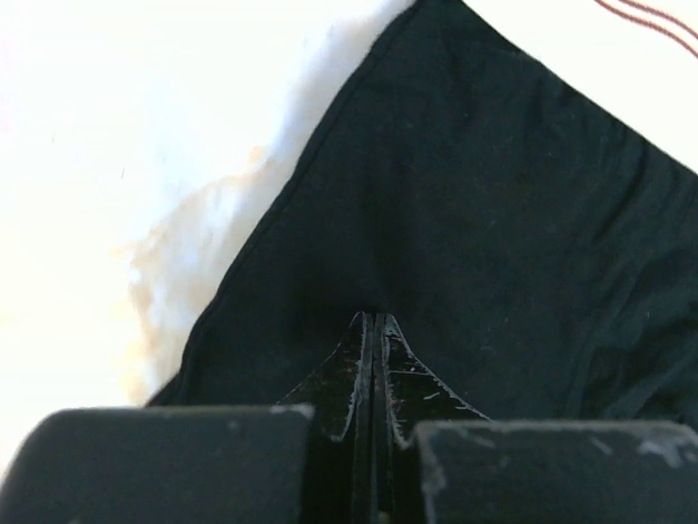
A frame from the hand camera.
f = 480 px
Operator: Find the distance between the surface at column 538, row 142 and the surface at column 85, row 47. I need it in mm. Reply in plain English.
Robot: As the crow flies, the surface at column 538, row 142 to the surface at column 85, row 47 is 134 millimetres.
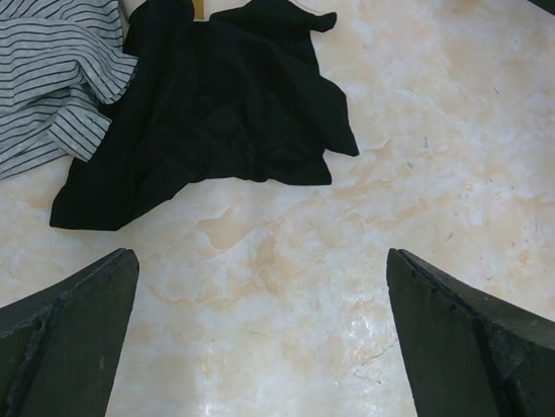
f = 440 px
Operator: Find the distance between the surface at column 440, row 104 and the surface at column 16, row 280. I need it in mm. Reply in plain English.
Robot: As the crow flies, the surface at column 440, row 104 to the surface at column 16, row 280 is 368 millimetres.
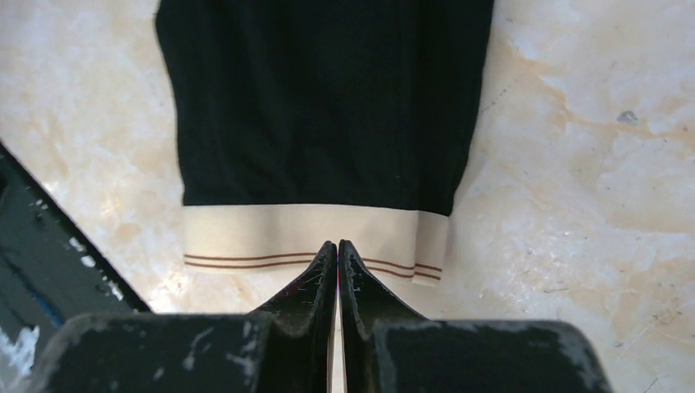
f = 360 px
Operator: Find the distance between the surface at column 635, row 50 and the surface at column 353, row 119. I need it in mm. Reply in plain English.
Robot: As the crow flies, the surface at column 635, row 50 to the surface at column 353, row 119 is 125 millimetres.
